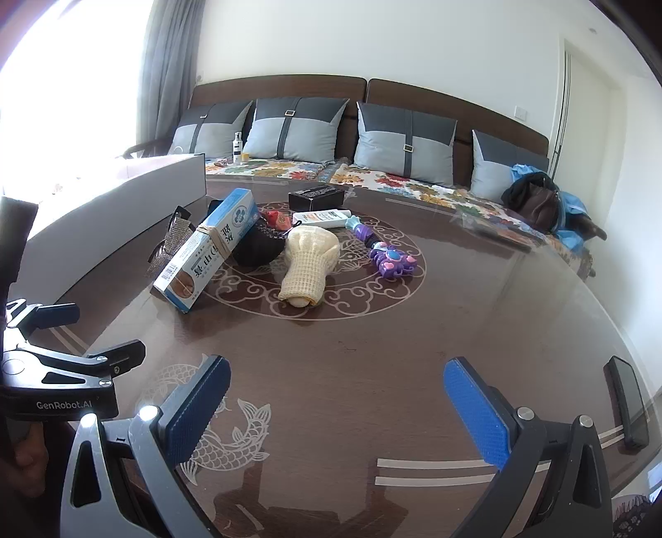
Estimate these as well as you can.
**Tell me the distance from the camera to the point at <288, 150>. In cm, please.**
123.2

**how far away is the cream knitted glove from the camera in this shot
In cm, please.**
25.7

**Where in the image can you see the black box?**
<317, 198>

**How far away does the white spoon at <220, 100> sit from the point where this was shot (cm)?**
White spoon not found.

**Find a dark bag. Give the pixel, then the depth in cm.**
<534, 199>, 94.0 cm

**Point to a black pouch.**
<259, 246>

